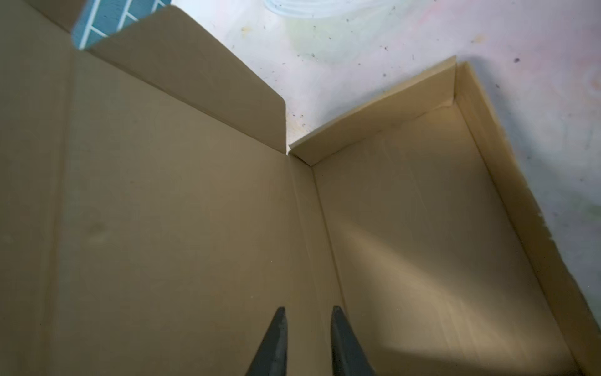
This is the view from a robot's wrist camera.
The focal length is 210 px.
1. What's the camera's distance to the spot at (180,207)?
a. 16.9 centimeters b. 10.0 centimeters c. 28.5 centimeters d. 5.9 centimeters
b
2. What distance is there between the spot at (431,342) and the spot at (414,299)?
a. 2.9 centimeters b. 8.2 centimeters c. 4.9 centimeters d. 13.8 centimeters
a
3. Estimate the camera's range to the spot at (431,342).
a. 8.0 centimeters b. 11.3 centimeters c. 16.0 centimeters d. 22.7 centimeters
c
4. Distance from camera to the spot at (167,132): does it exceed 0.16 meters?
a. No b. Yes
a
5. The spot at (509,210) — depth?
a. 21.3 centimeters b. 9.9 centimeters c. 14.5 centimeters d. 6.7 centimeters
c
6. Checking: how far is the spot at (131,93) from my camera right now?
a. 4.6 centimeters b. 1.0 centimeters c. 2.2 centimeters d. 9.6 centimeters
d
